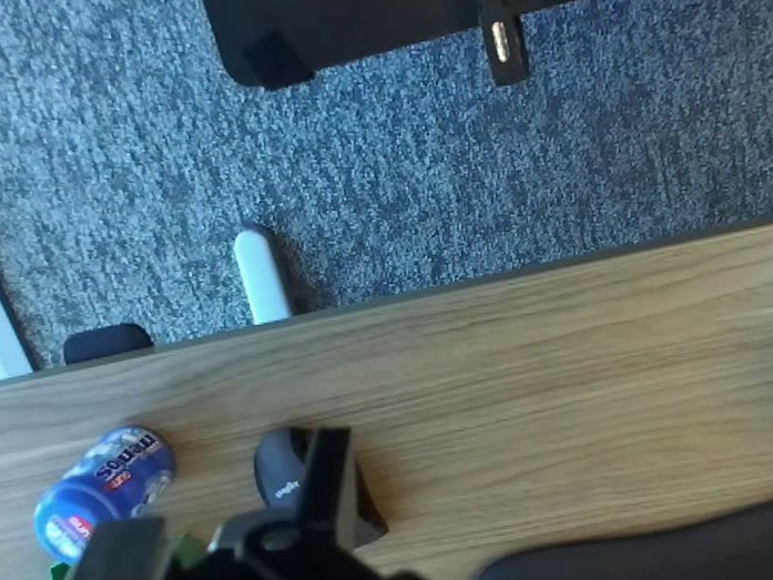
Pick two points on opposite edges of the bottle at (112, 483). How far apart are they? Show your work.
Real span ≈ 10.3 cm
Endpoints: (45, 549), (160, 438)
Apparent span = sqrt((160 - 45)^2 + (549 - 438)^2) = 160 px
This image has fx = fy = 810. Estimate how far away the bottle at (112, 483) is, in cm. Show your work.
Depth = focal length * real span / apparent span = 810 * 10.3 / 160 = 52.1 cm
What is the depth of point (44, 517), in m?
0.514
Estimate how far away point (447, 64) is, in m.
1.156
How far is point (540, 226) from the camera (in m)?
1.213
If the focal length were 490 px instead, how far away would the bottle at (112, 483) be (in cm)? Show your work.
Depth = focal length * real span / apparent span = 490 * 10.3 / 160 = 31.5 cm
